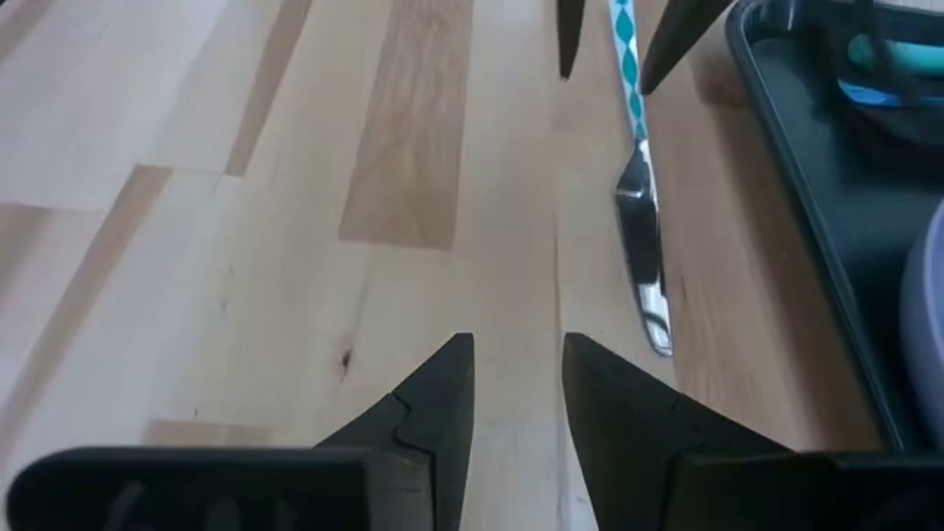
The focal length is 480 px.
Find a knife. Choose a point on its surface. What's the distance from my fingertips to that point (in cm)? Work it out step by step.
Where the fingertips would meet: pixel (520, 350), depth ≈ 10.9 cm
Knife: pixel (637, 192), depth ≈ 22.0 cm
Forward = object depth - fingertip depth = 22.0 - 10.9 = 11.1 cm
Right of the fingertips ≈ 6.5 cm
Down from the fingertips ≈ -5.4 cm
Total distance = sqrt(forward^2 + right^2 + down^2) = sqrt(11.1^2 + 6.5^2 + (-5.4)^2) = 14.0 cm
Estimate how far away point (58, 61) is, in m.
0.216
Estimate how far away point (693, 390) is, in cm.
17.4
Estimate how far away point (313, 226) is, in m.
0.188
